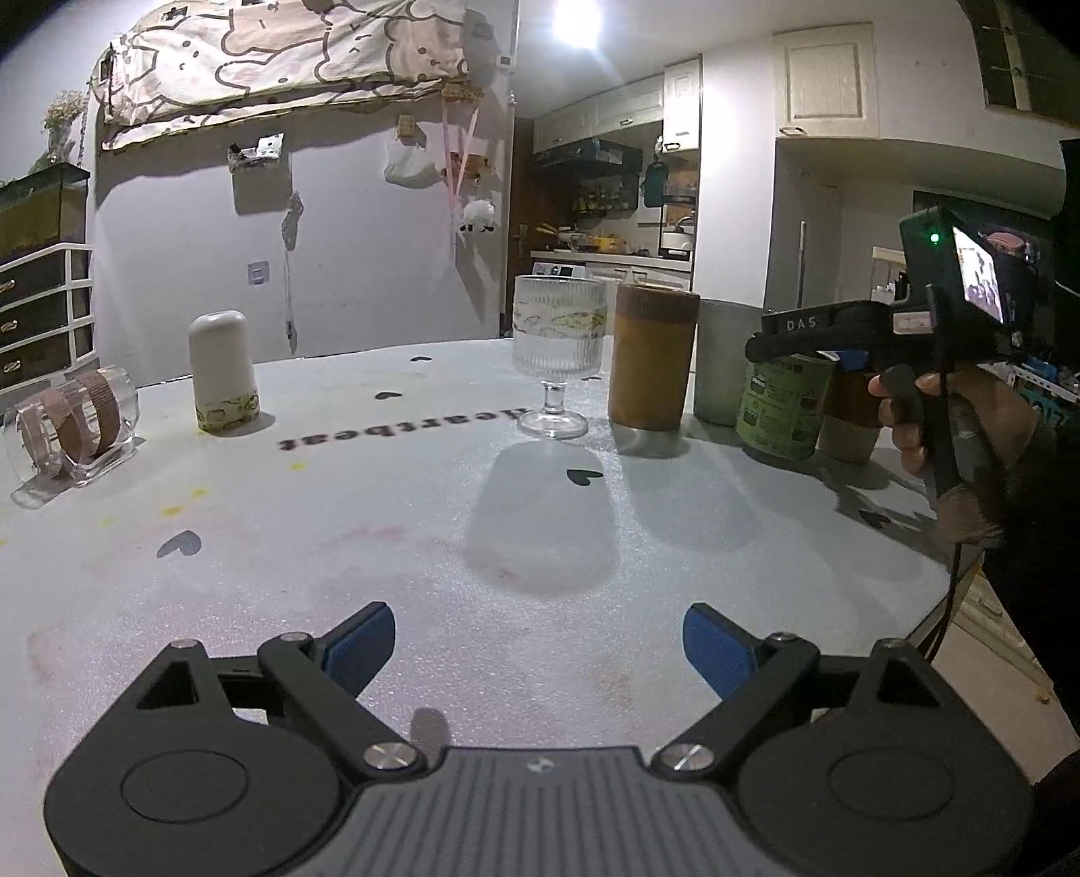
If arms enter from the left and right edges of the photo and the nearer arm always does the grasp, should the left arm take the white cup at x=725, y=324?
Answer: no
Suppose you stand behind the camera facing the same way. Which shoulder, right or left, is the white cup farther from?
Answer: left
